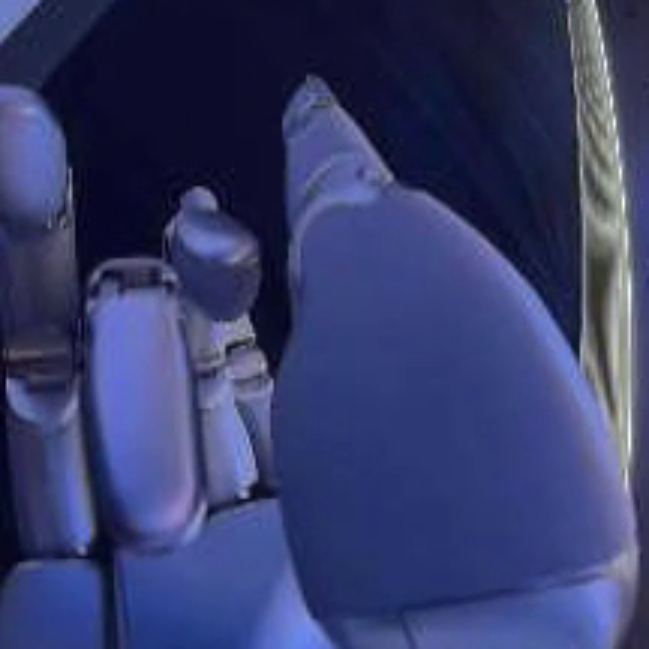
**Which is farther from the spot the photo was taken from, point <542, 76> or point <608, 7>?
[1] point <608, 7> [2] point <542, 76>**
1

**Is the distance from the camera to point <620, 286> smaller than the distance from the camera to point <7, 4>?
[1] No [2] Yes**
1

**How far is point <647, 160> from me, looking through this camera?
[1] 0.34 metres [2] 1.53 metres [3] 0.72 metres [4] 3.26 metres**
2

**From where this photo was taken, how far away is point <599, 31>?
[1] 1.28 metres [2] 0.82 metres [3] 1.99 metres**
3

**Tell me the distance from the camera to point <19, 1>.
[1] 0.25 metres [2] 0.17 metres**
2

